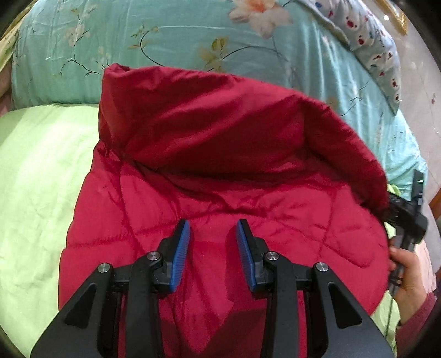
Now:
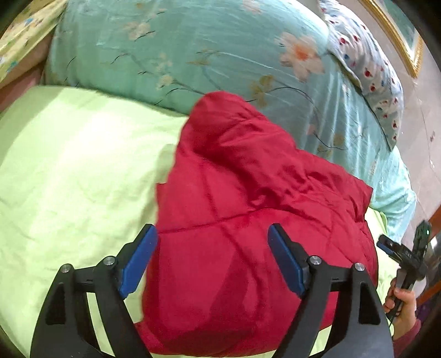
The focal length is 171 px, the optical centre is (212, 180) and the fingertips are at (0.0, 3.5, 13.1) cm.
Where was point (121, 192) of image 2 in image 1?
[65, 203]
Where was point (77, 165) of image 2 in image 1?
[31, 181]
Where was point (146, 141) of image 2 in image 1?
[91, 143]
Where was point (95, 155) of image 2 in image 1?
[45, 169]
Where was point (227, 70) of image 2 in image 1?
[169, 44]
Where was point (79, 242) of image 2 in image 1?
[33, 258]
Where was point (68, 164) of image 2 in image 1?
[24, 182]
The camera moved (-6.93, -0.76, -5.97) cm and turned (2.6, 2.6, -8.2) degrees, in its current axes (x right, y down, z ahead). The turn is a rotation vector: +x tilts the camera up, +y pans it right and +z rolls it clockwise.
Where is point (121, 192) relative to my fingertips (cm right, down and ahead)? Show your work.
In image 1: (65, 203)
Lens distortion: too large to triangulate
Depth by eye ≈ 19.7 cm
Right of the camera ≈ -11.6 cm
Down from the camera ≈ 1.6 cm
From the fingertips = (right, down, depth) − fingertips = (-11.6, 1.6, 19.7) − (0.0, 3.5, 13.1) = (-11.6, -1.9, 6.6) cm
Would the fingertips close on that exact spot? no
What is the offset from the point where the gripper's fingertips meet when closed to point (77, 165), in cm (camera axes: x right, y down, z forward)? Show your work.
In image 1: (31, 181)
Lens distortion: too large to triangulate
Depth by eye ≈ 18.2 cm
Right of the camera ≈ -18.7 cm
Down from the camera ≈ -2.1 cm
From the fingertips = (right, down, depth) − fingertips = (-18.7, -2.1, 18.2) − (0.0, 3.5, 13.1) = (-18.7, -5.6, 5.1) cm
Would the fingertips close on that exact spot? no
